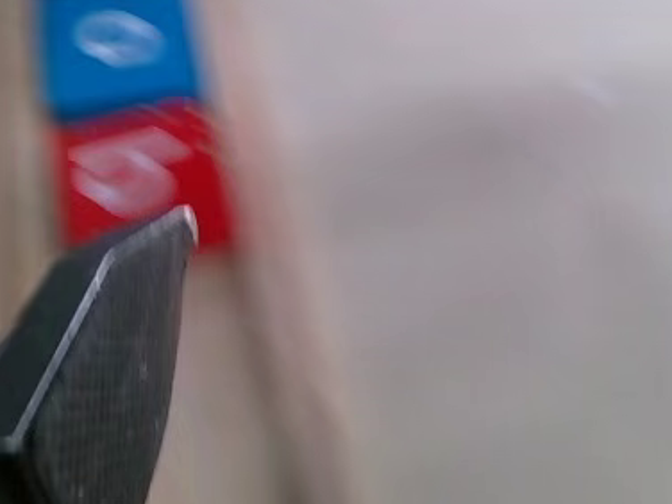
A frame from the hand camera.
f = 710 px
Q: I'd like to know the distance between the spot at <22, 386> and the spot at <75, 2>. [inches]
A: 4.2 in
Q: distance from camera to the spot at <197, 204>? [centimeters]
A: 13.3 cm
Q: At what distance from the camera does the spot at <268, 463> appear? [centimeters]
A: 12.4 cm
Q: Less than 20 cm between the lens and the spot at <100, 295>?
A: yes
